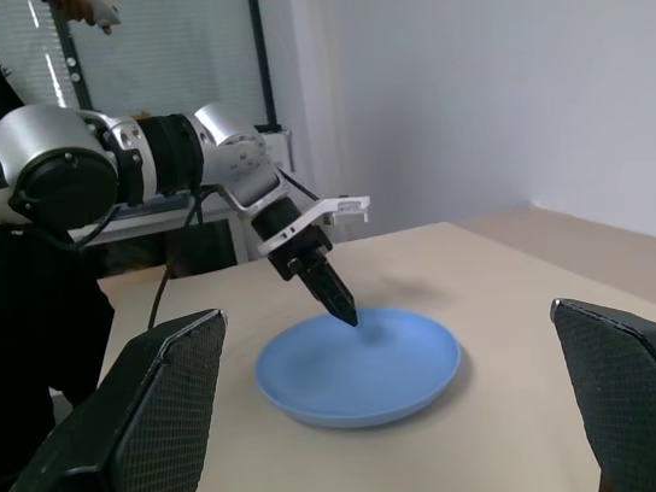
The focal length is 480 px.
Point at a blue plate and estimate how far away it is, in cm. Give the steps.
Position in the image: (334, 374)
Edges: (258, 384), (460, 353)
Size in the image = √((460 - 258)² + (384 - 353)²) = 204 px
True size ≈ 18.4 cm
Depth = focal length · true size / size in the image = 480 · 18.4 / 204 = 43.3 cm
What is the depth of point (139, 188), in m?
0.38
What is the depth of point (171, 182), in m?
0.40
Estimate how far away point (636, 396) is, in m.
0.07
